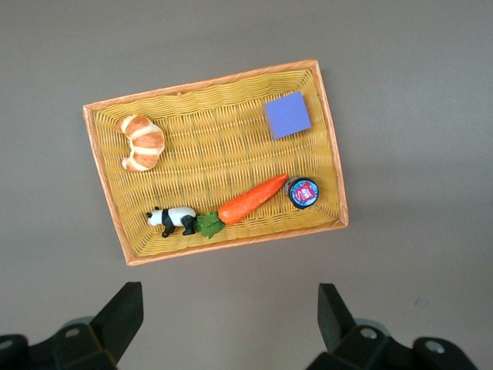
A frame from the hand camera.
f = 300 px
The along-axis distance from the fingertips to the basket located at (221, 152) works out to 399mm.
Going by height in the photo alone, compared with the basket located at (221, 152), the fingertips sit lower.
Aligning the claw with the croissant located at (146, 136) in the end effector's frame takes 163mm to the left and 119mm up.
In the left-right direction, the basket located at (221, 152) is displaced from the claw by 41mm to the left.
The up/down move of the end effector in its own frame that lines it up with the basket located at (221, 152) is 94mm up.
